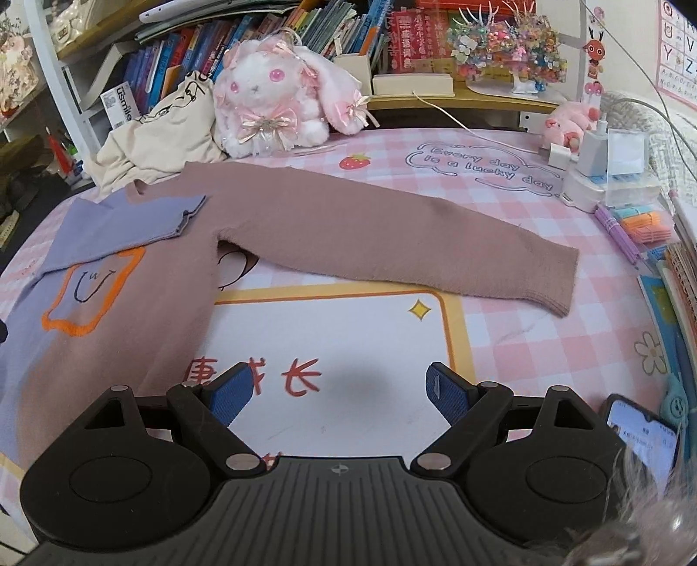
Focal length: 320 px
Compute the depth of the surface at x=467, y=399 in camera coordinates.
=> 3.7 in.
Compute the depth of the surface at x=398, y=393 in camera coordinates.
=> 7.1 in.
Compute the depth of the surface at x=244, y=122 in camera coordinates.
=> 15.5 in.
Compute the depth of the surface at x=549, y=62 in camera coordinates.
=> 13.1 in.
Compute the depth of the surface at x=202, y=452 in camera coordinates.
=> 2.4 in.
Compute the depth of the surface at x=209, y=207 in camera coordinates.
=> 13.3 in.
